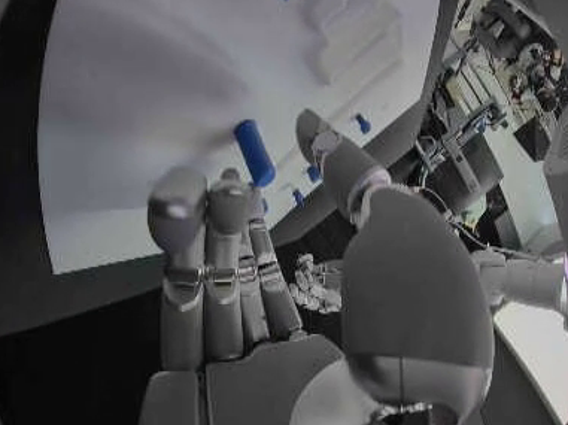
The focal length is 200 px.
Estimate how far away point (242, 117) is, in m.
0.14
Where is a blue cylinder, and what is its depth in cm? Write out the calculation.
Location: (261, 170)
Edges: (243, 121), (267, 184)
Size in the image = √((267 - 243)² + (184 - 121)²) = 67 px
Physical size ≈ 4.1 cm
Depth = focal length · physical size / size in the image = 200 · 4.1 / 67 = 12.2 cm
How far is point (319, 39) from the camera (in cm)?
11.6
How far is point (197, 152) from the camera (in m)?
0.13
